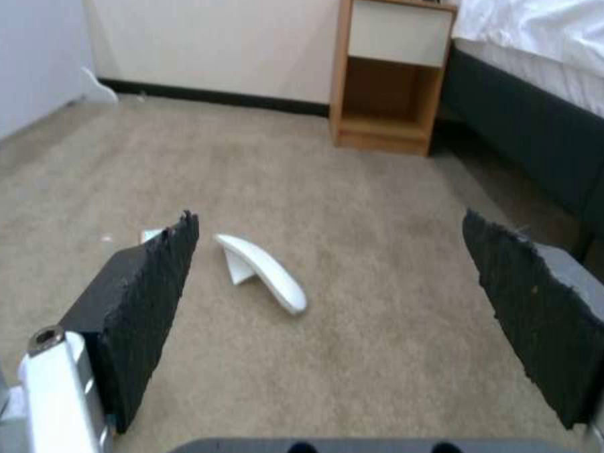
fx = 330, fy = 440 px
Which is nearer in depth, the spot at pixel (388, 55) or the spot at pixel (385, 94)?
the spot at pixel (388, 55)
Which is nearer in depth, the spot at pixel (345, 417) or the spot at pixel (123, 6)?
the spot at pixel (345, 417)
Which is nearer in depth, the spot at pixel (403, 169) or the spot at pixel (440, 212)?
the spot at pixel (440, 212)
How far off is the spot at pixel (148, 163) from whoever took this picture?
about 3.6 ft
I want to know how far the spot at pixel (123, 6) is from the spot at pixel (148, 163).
about 2.4 ft
